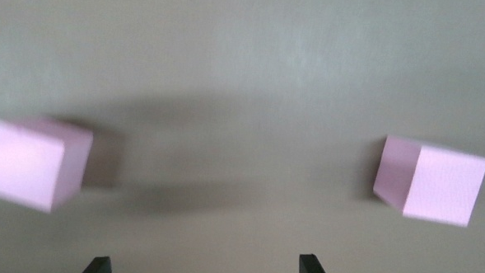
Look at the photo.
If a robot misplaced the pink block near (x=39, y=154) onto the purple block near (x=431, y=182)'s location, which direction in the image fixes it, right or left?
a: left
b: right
a: left
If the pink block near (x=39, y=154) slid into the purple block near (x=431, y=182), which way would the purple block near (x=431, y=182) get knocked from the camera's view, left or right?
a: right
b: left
a: right
